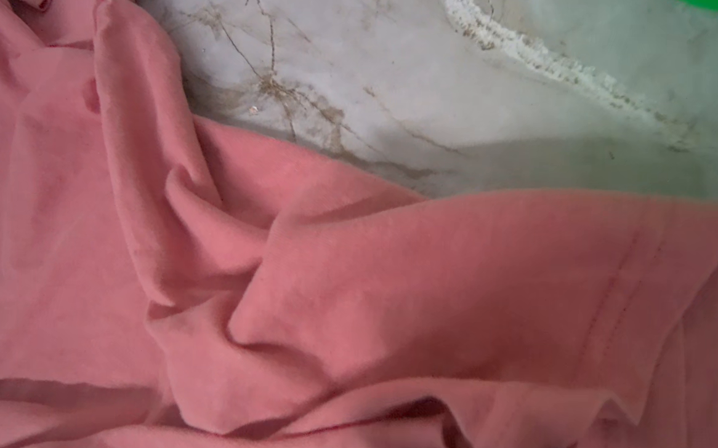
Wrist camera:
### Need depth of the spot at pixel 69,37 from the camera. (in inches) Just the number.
12.7

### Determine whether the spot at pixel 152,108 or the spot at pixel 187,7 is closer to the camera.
spot at pixel 152,108

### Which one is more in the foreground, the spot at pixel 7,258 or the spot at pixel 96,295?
spot at pixel 96,295

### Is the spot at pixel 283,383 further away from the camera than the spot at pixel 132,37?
Nope

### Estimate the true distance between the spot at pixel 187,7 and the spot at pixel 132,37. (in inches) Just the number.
1.6

